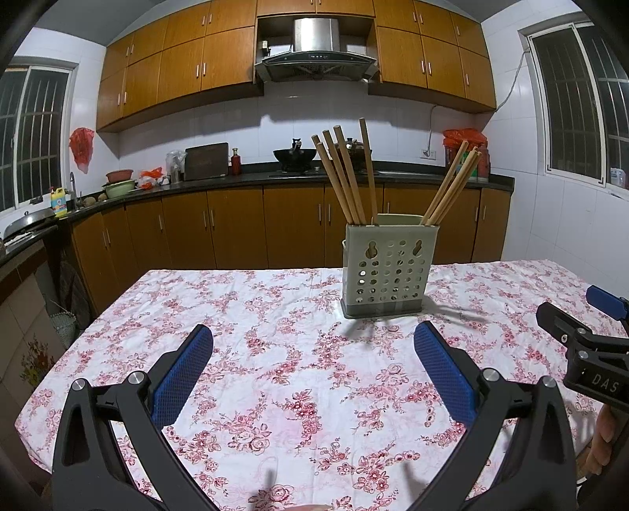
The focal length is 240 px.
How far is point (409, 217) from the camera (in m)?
0.36
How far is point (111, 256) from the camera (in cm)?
130.4
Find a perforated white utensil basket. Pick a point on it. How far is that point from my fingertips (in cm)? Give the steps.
Where the fingertips would meet: at (313, 318), depth ~ 13.1 cm
Perforated white utensil basket: at (385, 282), depth ~ 34.1 cm
Ahead = object depth - fingertip depth = 34.1 - 13.1 = 21.0 cm
Right of the fingertips ~ 10.4 cm
Down from the fingertips ~ 0.5 cm
Total distance = sqrt(ahead**2 + right**2 + down**2) = sqrt(21.0**2 + 10.4**2 + 0.5**2) = 23.4 cm
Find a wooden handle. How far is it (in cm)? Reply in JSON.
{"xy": [359, 201], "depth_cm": 28.1}
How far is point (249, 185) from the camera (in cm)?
144.7
